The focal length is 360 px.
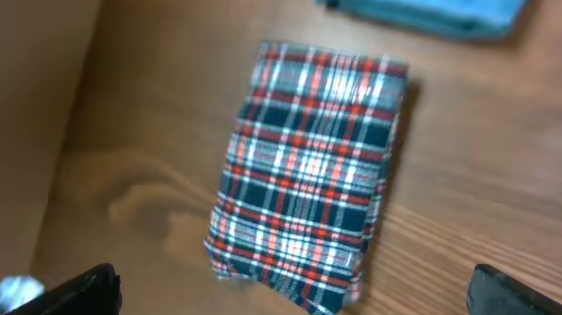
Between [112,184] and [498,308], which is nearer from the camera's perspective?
[498,308]

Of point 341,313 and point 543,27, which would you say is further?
point 341,313

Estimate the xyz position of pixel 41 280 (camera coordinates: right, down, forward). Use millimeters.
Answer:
(-345, 177, 534)

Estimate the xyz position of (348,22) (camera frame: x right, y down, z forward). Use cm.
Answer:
(6.7, -13.5, 35.6)

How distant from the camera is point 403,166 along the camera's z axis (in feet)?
1.076

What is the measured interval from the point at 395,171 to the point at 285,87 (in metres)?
0.128

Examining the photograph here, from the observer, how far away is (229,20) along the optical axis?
1.362 ft

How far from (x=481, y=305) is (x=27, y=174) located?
0.579m

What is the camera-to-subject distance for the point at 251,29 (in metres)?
0.402

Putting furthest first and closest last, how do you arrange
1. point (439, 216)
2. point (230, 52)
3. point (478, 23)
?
point (230, 52), point (439, 216), point (478, 23)

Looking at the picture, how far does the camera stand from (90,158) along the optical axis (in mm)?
501

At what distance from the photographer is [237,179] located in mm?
342

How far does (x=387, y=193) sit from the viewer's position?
333mm

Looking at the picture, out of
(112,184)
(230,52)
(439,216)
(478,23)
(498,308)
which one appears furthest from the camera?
(112,184)

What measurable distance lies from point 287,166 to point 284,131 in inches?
1.24

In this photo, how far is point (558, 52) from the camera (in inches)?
11.06

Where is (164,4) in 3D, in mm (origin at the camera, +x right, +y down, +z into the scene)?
(-145, -192, 458)

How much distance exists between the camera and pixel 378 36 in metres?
0.343

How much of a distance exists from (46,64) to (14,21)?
0.195ft

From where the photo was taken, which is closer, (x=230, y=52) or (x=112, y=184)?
(x=230, y=52)

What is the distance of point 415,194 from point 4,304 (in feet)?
1.998

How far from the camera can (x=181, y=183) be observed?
17.08 inches

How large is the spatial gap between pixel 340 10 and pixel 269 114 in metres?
0.133
